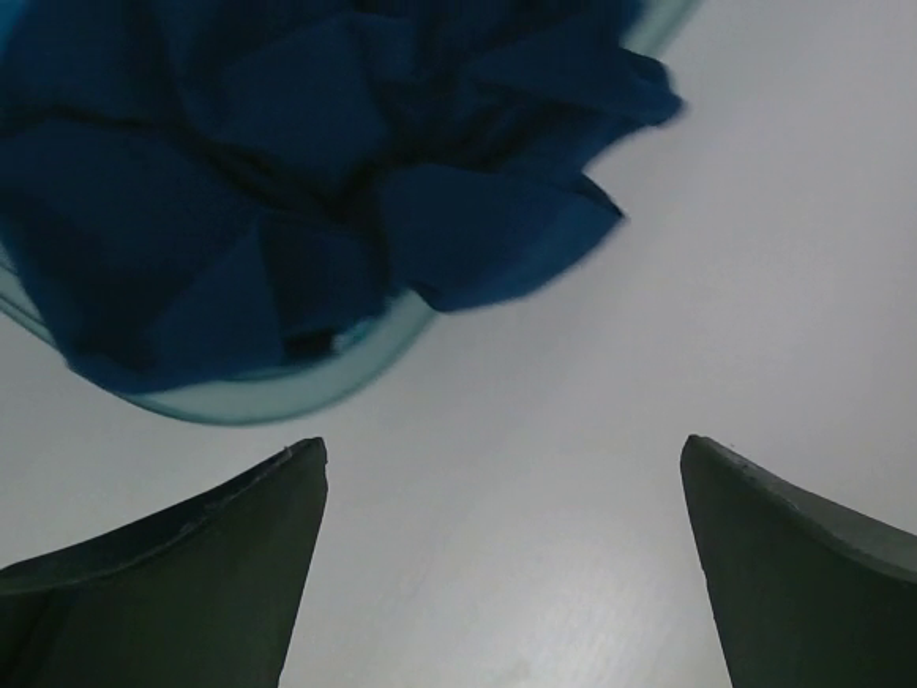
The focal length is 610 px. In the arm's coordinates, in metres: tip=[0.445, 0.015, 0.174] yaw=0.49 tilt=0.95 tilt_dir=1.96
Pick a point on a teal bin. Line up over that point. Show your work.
Teal bin: at (237, 403)
Going straight down, the gripper lands at: (458, 435)
Error right in the image ≈ -0.086 m
Error up in the image ≈ 0.014 m
Image right, in the arm's axes = (cos(yaw), sin(yaw)) = (cos(0.49), sin(0.49)) = (0.882, 0.471)
Image up, in the arm's axes = (-sin(yaw), cos(yaw)) = (-0.471, 0.882)
Move = error right × image right + error up × image up = -0.086 × (0.882, 0.471) + 0.014 × (-0.471, 0.882) = (-0.082, -0.028) m
Goal = tip + move = (0.445, 0.015) + (-0.082, -0.028) = (0.363, -0.013) m
Distance to move = √((-0.082)² + (-0.028)²) = 0.087 m
Already lined up (within 0.02 m)? 0.087 ≥ 0.02, so no
